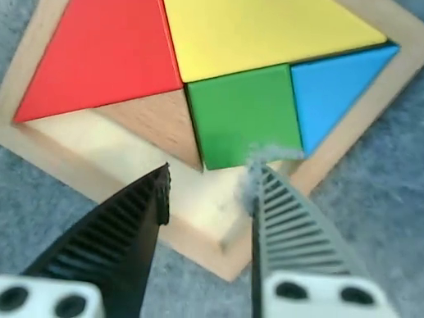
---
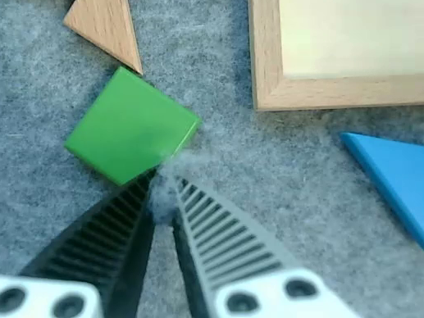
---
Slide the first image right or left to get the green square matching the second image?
left

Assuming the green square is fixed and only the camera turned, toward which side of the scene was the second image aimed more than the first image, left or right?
right

